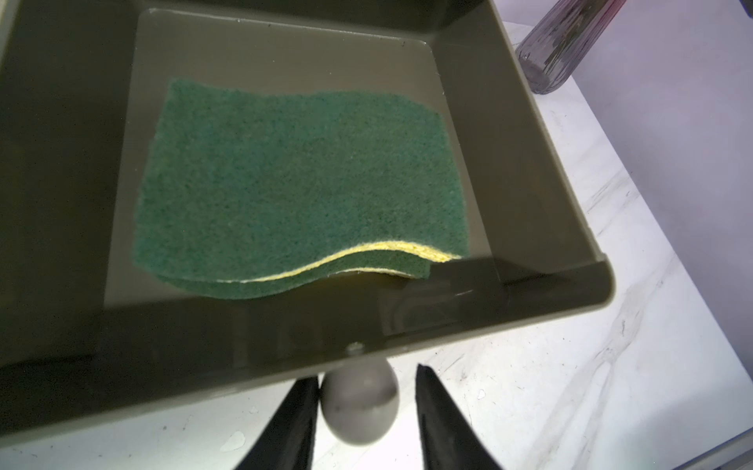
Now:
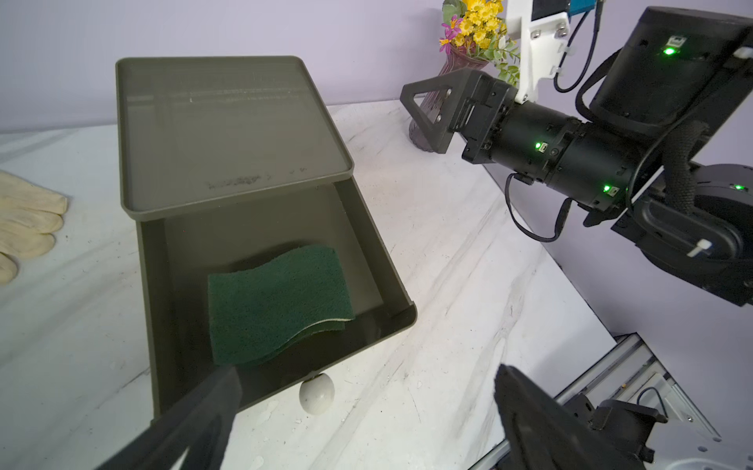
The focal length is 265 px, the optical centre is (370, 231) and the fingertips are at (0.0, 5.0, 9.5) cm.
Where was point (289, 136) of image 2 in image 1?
out of view
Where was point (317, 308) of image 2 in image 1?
[395, 209]
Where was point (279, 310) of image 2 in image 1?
[311, 188]
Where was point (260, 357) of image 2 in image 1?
[247, 281]
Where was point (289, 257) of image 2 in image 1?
[349, 96]
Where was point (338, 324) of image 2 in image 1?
[417, 265]
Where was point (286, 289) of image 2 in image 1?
[333, 150]
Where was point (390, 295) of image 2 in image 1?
[520, 238]
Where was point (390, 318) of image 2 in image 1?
[501, 286]
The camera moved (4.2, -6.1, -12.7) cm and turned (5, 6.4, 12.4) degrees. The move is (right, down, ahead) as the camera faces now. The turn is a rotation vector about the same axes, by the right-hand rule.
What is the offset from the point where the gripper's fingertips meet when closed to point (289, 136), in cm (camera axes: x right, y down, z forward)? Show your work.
Same point in image 1: out of view, so can't triangulate
Estimated depth ≈ 28.9 cm
Right of the camera ≈ -8.8 cm
Down from the camera ≈ -9.7 cm
Offset = (right, down, depth) − fingertips = (-8.8, -9.7, 28.9) − (0.0, 5.0, 9.5) = (-8.8, -14.7, 19.4) cm
Between the fingers? no
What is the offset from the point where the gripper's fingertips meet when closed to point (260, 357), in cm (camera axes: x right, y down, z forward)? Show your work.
Same point in image 1: (247, 281)
Lens distortion: small
Corrected for the turn = (247, 281) rotated by (-5, -6.4, -12.4) degrees = (223, 340)
Parallax in x = 223 − 260 = -37 px
Pixels from centre = 223 − 370 = -147 px
Depth = (focal length × move right − pixels from centre × move ahead) ÷ parallax = (265 × 4.2 − (-147) × (-12.7)) ÷ (-37) = (1113 − 1866.9) ÷ (-37) = -753.9 ÷ (-37) = 20.4 cm
Right of the camera ≈ -8.5 cm
Down from the camera ≈ 9.2 cm
Offset = (right, down, depth) − fingertips = (-8.5, 9.2, 20.4) − (0.0, 5.0, 9.5) = (-8.5, 4.2, 10.9) cm
Between the fingers? no
